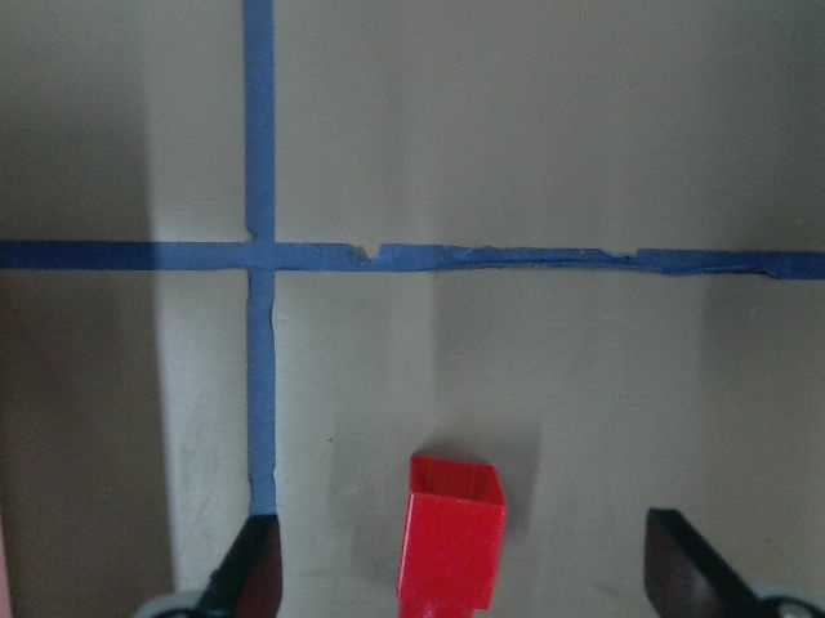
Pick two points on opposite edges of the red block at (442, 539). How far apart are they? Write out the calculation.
True size ≈ 3.0 cm
Opposite edges: (404, 536), (500, 545)
Apparent size = √((500 - 404)² + (545 - 536)²) = 96 px
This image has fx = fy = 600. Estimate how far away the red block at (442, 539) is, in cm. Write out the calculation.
Distance from the camera = focal length · true size / apparent size = 600 · 3.0 / 96 = 18.8 cm
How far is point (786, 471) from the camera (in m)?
0.218
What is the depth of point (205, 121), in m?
0.201
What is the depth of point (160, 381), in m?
0.213
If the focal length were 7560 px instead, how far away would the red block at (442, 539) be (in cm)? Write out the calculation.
Distance from the camera = focal length · true size / apparent size = 7560 · 3.0 / 96 = 236.2 cm
